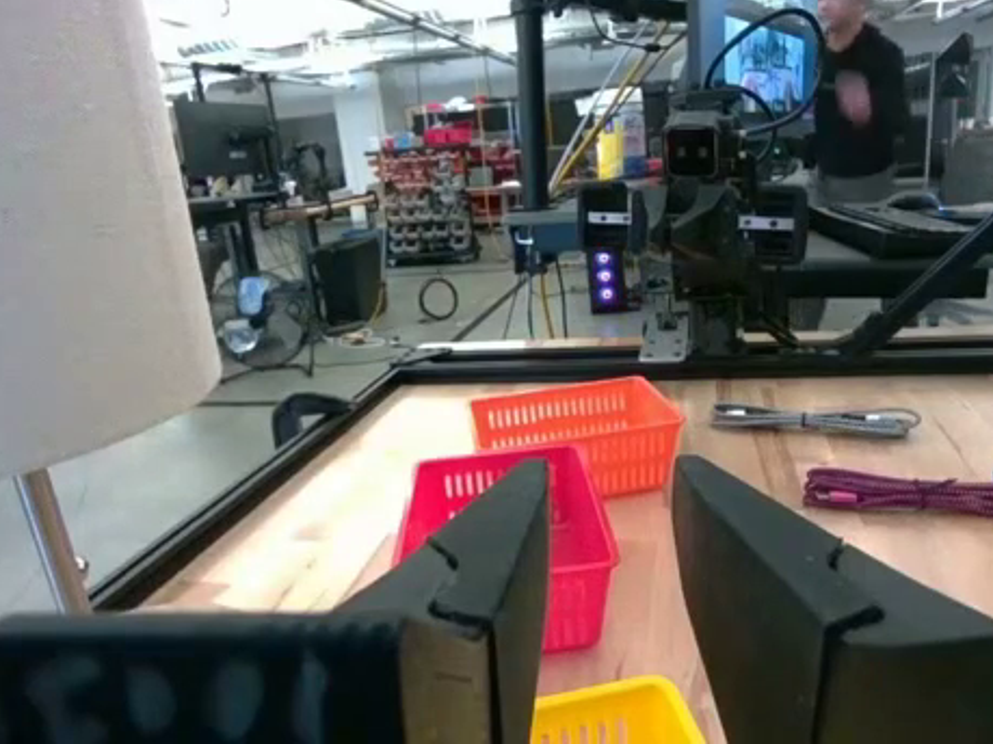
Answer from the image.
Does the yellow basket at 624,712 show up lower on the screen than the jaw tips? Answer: Yes.
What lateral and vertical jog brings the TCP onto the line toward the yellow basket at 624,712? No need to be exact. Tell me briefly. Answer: 0.02 metres to the right and 0.14 metres down, roughly.
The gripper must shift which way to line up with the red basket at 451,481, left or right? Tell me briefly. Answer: Easy: left.
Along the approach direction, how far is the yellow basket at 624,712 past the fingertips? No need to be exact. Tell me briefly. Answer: 0.09 metres forward.
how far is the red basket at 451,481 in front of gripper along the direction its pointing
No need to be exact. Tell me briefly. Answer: Something like 0.27 metres.
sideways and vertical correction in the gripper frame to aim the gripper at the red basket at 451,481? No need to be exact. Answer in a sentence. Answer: To center the red basket at 451,481 on the tool axis, the gripper moves 0.07 metres to the left and 0.15 metres down.
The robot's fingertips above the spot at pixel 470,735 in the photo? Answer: Yes.
